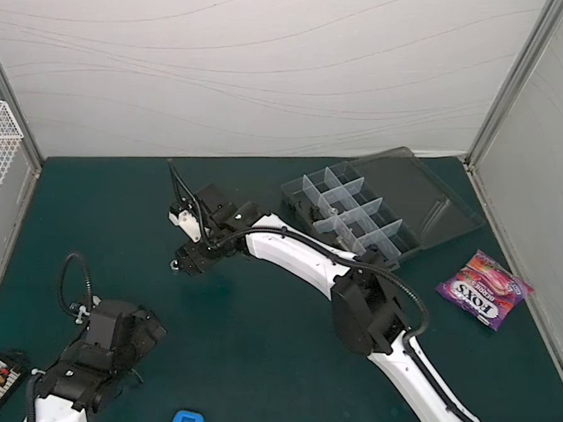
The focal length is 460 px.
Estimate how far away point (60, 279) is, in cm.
71.8
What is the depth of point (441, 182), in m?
1.192
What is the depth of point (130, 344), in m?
0.742
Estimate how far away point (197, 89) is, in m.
1.106
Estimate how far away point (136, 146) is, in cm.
123.9
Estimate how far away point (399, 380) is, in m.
0.669
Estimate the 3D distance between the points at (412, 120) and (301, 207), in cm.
37.9
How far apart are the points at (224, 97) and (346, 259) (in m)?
0.617
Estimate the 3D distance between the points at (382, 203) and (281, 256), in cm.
49.1
